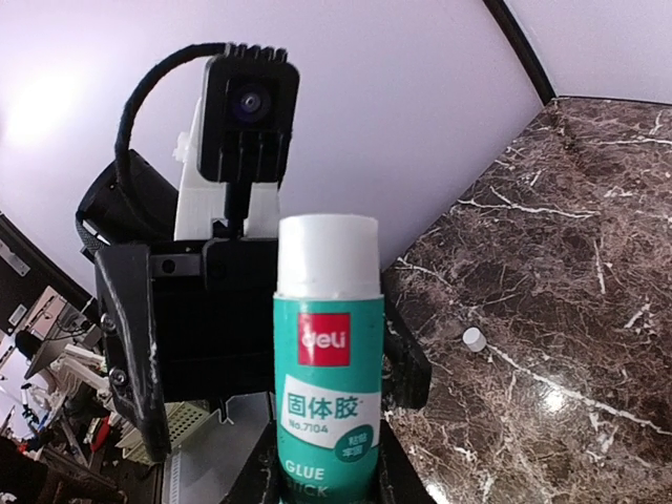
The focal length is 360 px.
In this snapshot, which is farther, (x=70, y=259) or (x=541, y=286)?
(x=70, y=259)

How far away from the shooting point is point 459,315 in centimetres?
47.1

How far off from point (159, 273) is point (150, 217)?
67 mm

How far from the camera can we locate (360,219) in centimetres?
7.2

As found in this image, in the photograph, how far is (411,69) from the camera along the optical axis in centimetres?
60.1

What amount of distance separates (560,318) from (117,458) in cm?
386.7

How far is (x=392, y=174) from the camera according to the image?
66.0 cm

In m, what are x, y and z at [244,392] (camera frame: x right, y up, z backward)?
(-0.036, -0.062, -0.148)

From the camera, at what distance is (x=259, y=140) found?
0.135 meters

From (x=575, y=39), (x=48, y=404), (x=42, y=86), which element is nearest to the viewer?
(x=42, y=86)

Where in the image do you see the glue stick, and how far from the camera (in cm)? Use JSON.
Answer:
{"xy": [328, 357], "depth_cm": 6.5}

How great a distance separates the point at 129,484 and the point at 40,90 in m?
3.055

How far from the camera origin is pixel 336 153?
24.45 inches

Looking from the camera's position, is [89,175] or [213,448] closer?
[89,175]

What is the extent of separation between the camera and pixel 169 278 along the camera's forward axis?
14.2cm

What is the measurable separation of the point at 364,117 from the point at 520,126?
38.2 cm

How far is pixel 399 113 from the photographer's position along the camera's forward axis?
0.624 m

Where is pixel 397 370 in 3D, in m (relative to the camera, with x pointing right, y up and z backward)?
(0.023, -0.038, -0.110)
